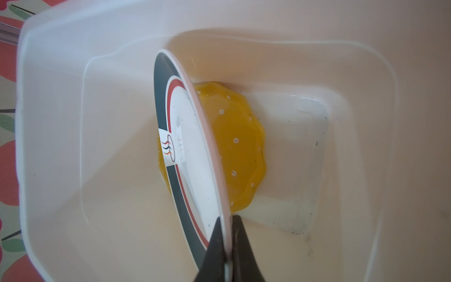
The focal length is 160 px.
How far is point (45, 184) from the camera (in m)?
0.187
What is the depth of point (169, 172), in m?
0.207
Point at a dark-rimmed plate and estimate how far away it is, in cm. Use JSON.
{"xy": [188, 136], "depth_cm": 15.1}
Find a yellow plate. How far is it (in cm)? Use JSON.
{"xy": [239, 146], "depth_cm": 21.6}
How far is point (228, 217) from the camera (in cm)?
7.4
